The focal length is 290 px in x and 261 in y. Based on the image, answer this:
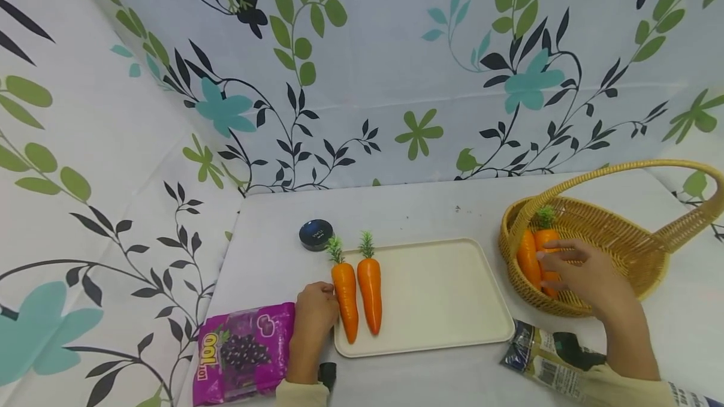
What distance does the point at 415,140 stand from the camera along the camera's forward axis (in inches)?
24.31

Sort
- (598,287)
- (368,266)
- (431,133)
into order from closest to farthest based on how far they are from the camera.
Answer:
(598,287), (368,266), (431,133)

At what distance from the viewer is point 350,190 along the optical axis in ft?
2.412

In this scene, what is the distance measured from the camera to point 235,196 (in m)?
0.711

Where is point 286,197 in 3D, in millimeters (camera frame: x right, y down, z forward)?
(-192, -15, 741)

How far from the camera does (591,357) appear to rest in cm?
34.4

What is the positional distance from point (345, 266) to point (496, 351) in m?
0.292

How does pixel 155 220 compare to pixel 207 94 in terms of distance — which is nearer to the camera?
pixel 155 220

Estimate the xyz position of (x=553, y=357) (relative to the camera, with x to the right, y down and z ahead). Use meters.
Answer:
(0.286, 0.255, 0.427)

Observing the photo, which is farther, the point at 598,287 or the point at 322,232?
the point at 322,232

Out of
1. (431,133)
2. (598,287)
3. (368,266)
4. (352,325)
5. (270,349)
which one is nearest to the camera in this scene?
(598,287)

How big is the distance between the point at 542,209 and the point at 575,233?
10.7 cm

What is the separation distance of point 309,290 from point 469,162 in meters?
0.481

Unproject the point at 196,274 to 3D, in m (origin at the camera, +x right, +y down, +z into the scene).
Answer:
(-0.310, 0.148, 0.548)

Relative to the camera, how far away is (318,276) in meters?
0.588

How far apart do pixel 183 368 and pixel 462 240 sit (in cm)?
56.2

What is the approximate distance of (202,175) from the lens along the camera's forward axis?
0.574 meters

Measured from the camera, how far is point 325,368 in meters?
0.449

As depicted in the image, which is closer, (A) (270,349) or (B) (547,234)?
(A) (270,349)

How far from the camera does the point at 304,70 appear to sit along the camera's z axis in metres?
0.490

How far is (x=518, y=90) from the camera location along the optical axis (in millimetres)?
542

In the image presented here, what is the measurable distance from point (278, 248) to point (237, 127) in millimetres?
287

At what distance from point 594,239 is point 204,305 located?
78.1 centimetres
